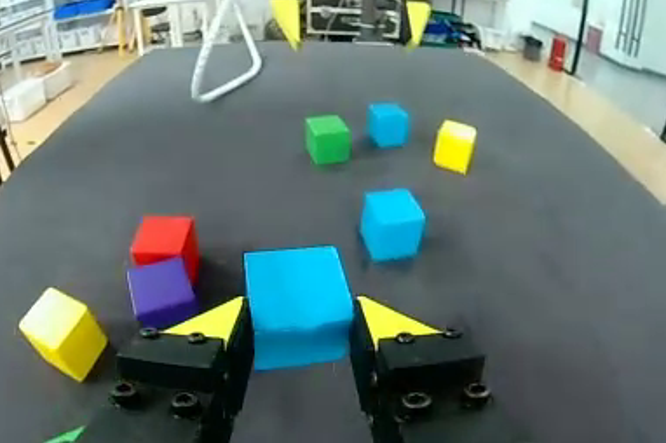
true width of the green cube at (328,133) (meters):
0.038
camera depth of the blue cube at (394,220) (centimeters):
20.6
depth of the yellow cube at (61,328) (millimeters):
127
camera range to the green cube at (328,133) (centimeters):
30.0
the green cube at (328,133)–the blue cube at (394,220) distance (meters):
0.115
